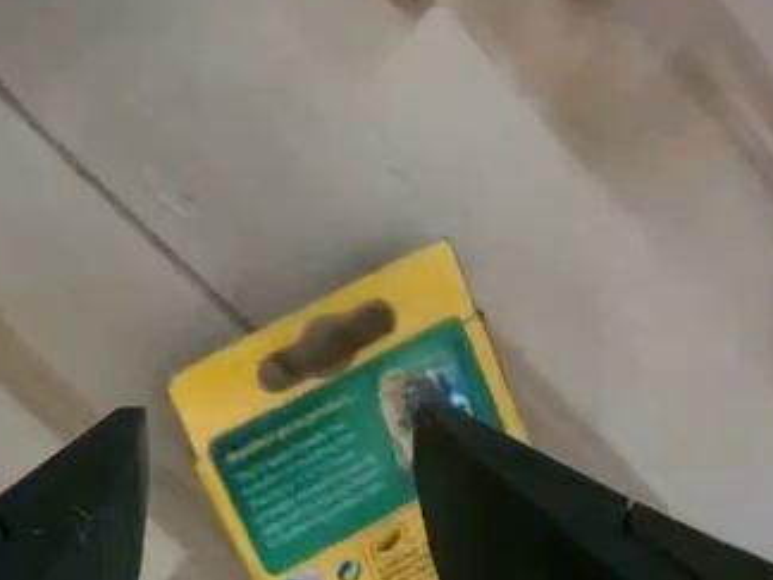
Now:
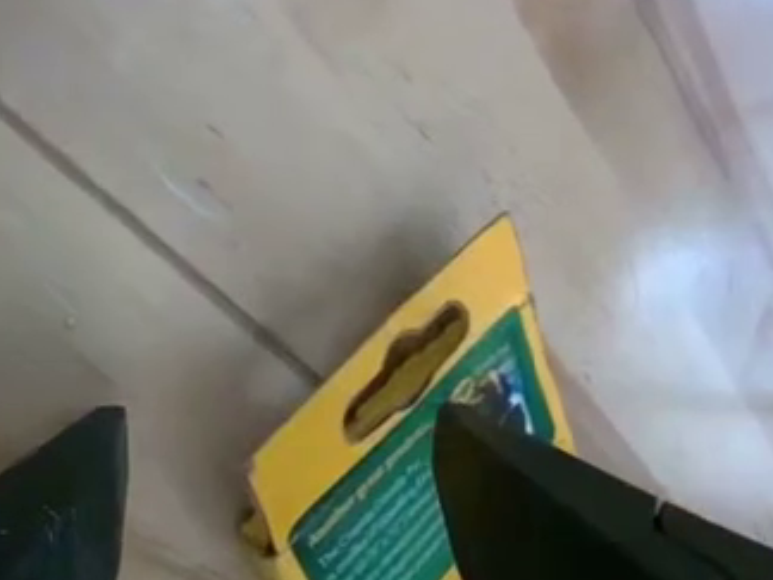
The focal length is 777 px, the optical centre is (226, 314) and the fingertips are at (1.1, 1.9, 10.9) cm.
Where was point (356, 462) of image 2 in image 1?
[272, 408]
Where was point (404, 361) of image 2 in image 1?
[323, 337]
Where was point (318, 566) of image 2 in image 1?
[234, 480]
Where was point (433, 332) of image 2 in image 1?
[355, 319]
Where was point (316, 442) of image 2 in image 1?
[231, 383]
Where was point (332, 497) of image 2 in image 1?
[249, 429]
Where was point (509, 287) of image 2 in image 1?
[448, 301]
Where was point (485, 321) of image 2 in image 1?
[418, 323]
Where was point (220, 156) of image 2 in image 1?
[204, 178]
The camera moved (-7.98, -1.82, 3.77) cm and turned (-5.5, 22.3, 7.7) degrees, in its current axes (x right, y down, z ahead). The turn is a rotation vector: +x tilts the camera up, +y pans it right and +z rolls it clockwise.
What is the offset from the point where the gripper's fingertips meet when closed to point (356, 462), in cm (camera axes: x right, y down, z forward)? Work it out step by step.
Match in image 1: (272, 408)
Lens distortion: small
Without the rotation = (272, 408) rotated by (5.5, -22.3, -7.7) degrees = (-31, 349)
Shift in x = -31 - 356 = -387 px
Pixels from centre = -31 - 226 = -257 px
Depth = (focal length * move right - pixels from centre * move ahead) / shift = (777 * (-7.98) - (-257) * 3.77) / (-387) = (-6200.46 - (-968.89)) / (-387) = -5231.57 / (-387) = 13.5 cm
Right of the camera = (x - centre x) * depth / focal length = (356 - 226) * 13.5 / 777 = 2.3 cm
Down from the camera = (y - centre y) * depth / focal length = (462 - 314) * 13.5 / 777 = 2.6 cm
From the fingertips = (right, down, depth) - fingertips = (2.3, 2.6, 13.5) - (1.1, 1.9, 10.9) = (1.2, 0.7, 2.6) cm
Between the fingers? no
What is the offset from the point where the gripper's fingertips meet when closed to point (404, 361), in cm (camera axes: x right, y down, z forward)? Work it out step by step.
Match in image 1: (323, 337)
Lens distortion: small
Without the rotation = (323, 337) rotated by (5.5, -22.3, -7.7) degrees = (13, 269)
Shift in x = 13 - 404 = -391 px
Pixels from centre = 13 - 226 = -213 px
Depth = (focal length * move right - pixels from centre * move ahead) / shift = (777 * (-7.98) - (-213) * 3.77) / (-391) = (-6200.46 - (-803.01)) / (-391) = -5397.45 / (-391) = 13.8 cm
Right of the camera = (x - centre x) * depth / focal length = (404 - 226) * 13.8 / 777 = 3.2 cm
Down from the camera = (y - centre y) * depth / focal length = (361 - 314) * 13.8 / 777 = 0.8 cm
From the fingertips = (right, down, depth) - fingertips = (3.2, 0.8, 13.8) - (1.1, 1.9, 10.9) = (2.1, -1.1, 2.9) cm
Between the fingers? no
